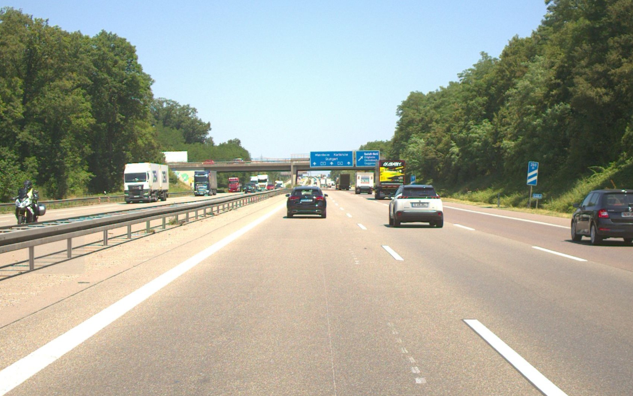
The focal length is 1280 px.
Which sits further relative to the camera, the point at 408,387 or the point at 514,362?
the point at 514,362

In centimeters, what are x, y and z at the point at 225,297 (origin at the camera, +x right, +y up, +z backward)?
(-122, -132, -1716)

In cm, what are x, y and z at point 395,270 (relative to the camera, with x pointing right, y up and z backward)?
(139, -127, -2256)

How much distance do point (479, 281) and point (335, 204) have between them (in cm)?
3514

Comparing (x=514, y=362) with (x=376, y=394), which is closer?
(x=376, y=394)

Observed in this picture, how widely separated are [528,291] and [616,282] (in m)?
2.31

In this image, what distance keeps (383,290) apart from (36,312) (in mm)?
5396

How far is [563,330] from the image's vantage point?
44.5 ft

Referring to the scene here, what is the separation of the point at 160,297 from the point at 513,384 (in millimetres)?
8099

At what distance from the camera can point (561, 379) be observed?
10204mm

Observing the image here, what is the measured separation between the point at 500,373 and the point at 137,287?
29.2 feet

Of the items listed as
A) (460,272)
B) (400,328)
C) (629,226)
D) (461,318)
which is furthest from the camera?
(629,226)

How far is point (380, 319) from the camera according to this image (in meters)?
14.5

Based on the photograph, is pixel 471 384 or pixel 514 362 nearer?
pixel 471 384

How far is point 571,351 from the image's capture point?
1187 centimetres

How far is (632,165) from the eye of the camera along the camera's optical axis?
7630 centimetres

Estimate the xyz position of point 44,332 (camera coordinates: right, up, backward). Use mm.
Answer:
(-2773, -1363, -13101)

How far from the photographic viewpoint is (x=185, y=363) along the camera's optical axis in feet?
35.9

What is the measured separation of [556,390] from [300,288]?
30.5ft

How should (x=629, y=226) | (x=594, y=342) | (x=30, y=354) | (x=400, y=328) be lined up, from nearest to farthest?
(x=30, y=354), (x=594, y=342), (x=400, y=328), (x=629, y=226)

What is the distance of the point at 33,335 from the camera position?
505 inches

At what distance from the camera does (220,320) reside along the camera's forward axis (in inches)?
561

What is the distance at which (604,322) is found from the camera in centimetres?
1433
